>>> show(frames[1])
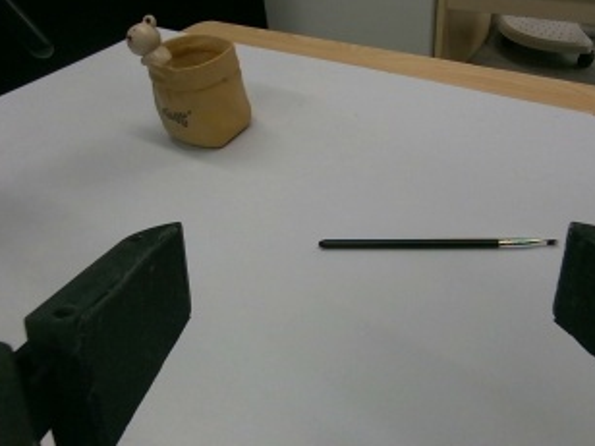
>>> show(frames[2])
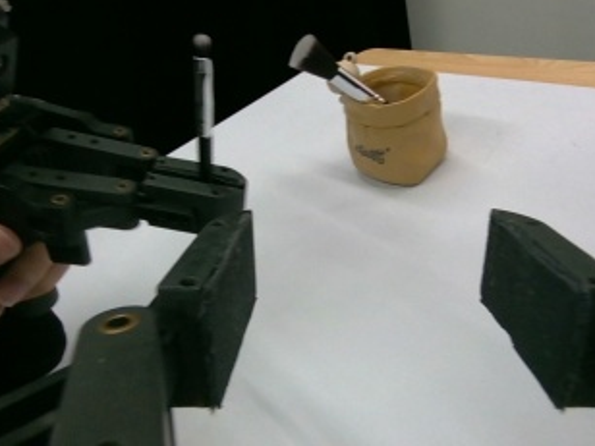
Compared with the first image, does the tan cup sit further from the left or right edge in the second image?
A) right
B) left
B
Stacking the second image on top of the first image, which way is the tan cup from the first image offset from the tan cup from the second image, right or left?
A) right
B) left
B
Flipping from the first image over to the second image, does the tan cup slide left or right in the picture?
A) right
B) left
A
